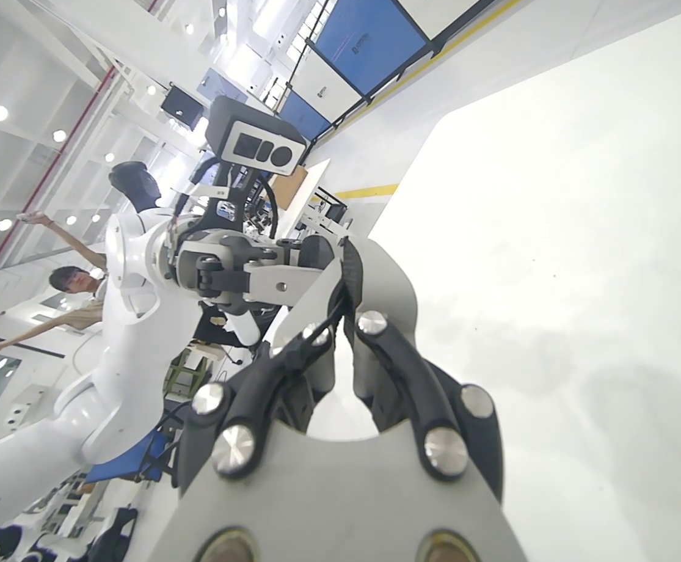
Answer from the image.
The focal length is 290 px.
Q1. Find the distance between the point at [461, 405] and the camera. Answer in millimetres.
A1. 72

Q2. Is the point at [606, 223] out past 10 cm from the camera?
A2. Yes

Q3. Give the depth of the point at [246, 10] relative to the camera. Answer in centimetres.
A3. 432.9

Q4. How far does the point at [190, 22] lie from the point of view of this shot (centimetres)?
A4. 423.5

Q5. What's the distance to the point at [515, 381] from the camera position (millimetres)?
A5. 246

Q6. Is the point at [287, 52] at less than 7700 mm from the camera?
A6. Yes

